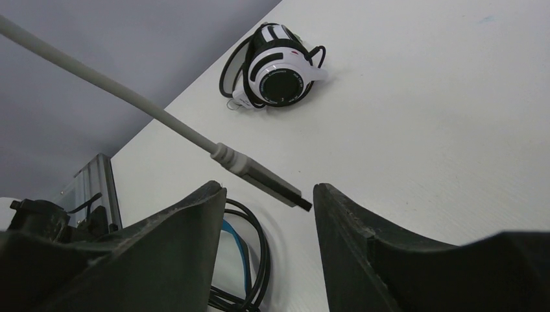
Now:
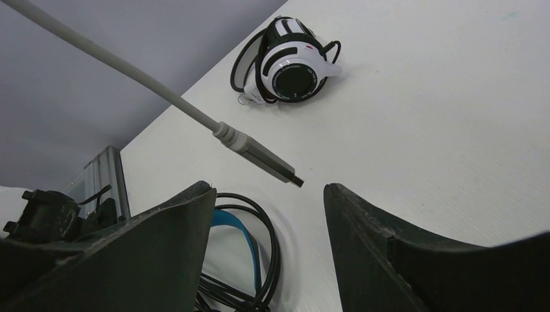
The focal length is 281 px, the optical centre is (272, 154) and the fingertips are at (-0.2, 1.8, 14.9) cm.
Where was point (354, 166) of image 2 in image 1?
[341, 167]
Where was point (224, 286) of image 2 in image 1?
[214, 290]
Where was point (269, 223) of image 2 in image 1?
[258, 225]
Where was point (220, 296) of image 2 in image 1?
[211, 299]
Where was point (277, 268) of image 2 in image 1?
[266, 269]
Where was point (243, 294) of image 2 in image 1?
[233, 296]
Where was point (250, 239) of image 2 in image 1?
[240, 242]
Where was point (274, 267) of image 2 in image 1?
[264, 268]
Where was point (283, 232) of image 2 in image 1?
[272, 233]
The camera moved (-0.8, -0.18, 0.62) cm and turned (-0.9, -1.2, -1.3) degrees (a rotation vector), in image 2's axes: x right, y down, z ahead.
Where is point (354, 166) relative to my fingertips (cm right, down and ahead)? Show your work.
In image 1: (341, 167)
Lens distortion: small
With the camera's turn undone = (341, 167) rotated by (0.9, 1.2, 1.3) degrees = (347, 164)
Shift in x = 347 - 354 = -7 px, too small to triangulate
Estimated depth ≈ 35.0 cm
Right of the camera = (x - centre x) · depth / focal length = (354 - 272) · 35.0 / 281 = 10.2 cm
Down from the camera = (y - centre y) · depth / focal length = (166 - 154) · 35.0 / 281 = 1.5 cm
From the fingertips = (right, down, depth) - fingertips = (10.2, 1.5, 35.0) - (-0.2, 1.8, 14.9) = (10.4, -0.3, 20.1) cm
Between the fingers? no
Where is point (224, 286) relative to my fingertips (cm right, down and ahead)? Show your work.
In image 1: (214, 290)
Lens distortion: small
With the camera's turn undone = (214, 290) rotated by (0.9, 1.2, 1.3) degrees = (218, 283)
Shift in x = 218 - 224 = -6 px, too small to triangulate
Estimated depth ≈ 32.6 cm
Right of the camera ≈ -5.7 cm
Down from the camera ≈ 15.4 cm
From the fingertips = (right, down, depth) - fingertips = (-5.7, 15.4, 32.6) - (-0.2, 1.8, 14.9) = (-5.5, 13.6, 17.7) cm
Between the fingers? no
